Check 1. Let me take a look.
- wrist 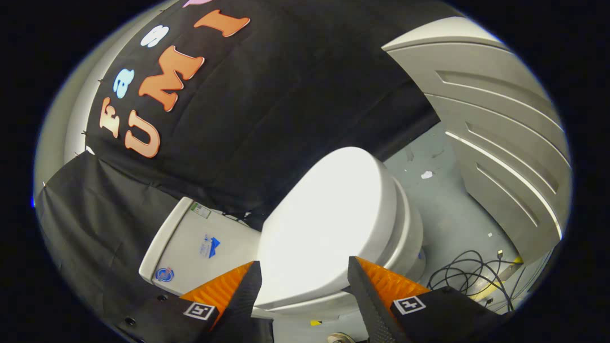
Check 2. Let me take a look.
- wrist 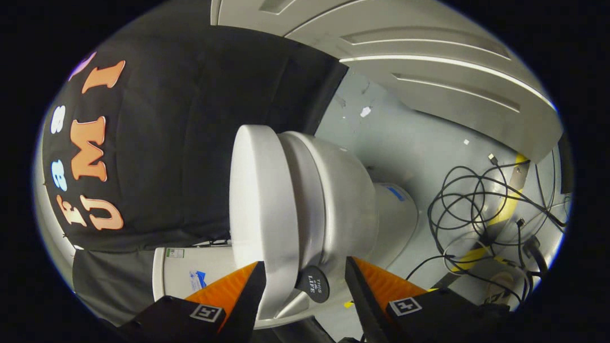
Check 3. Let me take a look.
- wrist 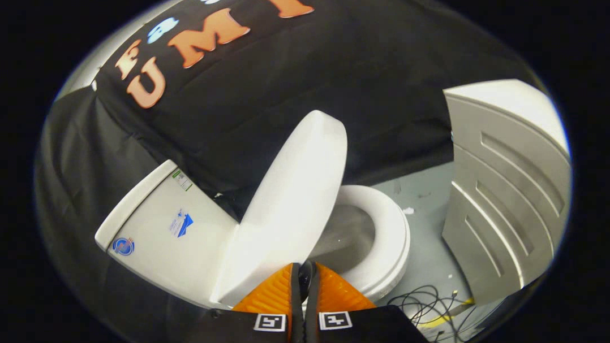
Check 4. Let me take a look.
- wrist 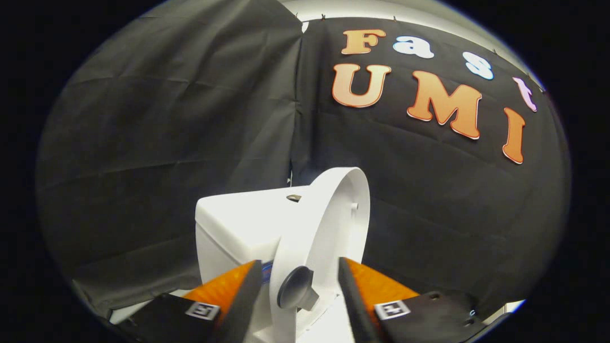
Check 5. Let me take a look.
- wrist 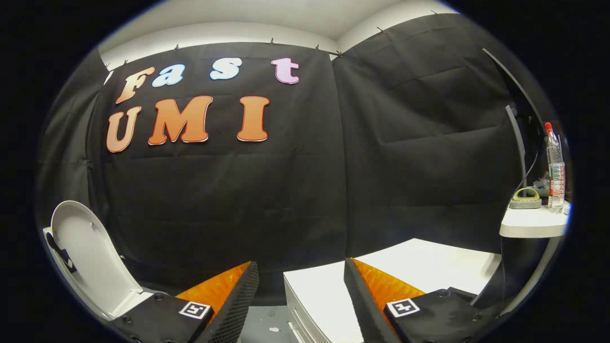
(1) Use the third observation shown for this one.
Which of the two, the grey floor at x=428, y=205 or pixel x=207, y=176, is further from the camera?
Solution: Pixel x=207, y=176 is more distant.
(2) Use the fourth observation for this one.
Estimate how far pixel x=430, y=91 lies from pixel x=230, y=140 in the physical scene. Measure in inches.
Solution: They're about 40.9 inches apart.
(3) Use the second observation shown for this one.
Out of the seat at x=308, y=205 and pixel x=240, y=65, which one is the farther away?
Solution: Pixel x=240, y=65 is deeper.
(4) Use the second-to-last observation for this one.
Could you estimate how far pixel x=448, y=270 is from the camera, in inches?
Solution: Looks like 23.0 inches.
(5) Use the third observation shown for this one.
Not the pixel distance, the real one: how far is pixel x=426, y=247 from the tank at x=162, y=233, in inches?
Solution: Somewhere around 28.3 inches.
